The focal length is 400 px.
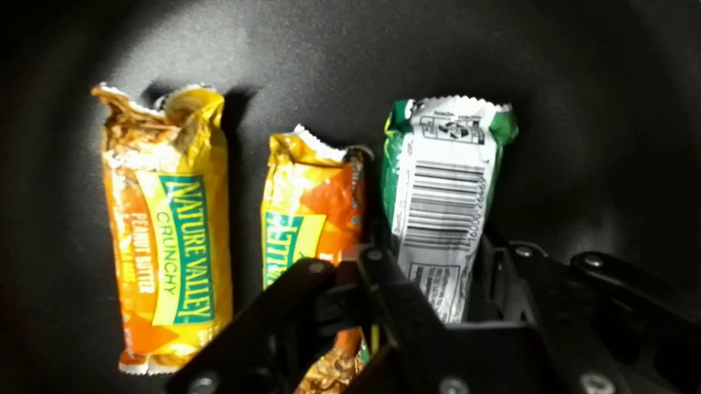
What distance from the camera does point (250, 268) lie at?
0.188 metres

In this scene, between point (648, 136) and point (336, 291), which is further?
point (648, 136)

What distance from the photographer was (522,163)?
0.554 ft

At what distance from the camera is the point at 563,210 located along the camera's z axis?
175 mm

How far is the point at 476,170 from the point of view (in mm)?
140

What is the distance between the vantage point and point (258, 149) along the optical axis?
0.171 m

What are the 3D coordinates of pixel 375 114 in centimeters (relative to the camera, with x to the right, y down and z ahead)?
(0.9, -3.2, 16.6)

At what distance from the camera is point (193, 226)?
0.154 metres

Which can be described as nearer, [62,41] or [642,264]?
[62,41]

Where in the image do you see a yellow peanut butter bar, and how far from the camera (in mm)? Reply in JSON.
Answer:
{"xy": [175, 235], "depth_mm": 153}

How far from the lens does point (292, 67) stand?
0.529 ft

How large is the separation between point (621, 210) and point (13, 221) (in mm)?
250

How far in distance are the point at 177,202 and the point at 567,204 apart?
16.0cm

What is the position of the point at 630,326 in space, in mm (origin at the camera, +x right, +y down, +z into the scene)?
(76, 37, 110)

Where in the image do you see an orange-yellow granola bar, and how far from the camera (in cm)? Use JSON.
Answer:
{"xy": [315, 197], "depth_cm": 15.0}

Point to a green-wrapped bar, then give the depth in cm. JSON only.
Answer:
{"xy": [443, 202], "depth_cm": 14.3}

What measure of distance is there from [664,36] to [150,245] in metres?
0.202

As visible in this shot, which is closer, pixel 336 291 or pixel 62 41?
pixel 336 291

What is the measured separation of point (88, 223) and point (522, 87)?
190 mm

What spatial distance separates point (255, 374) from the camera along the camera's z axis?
0.082 m
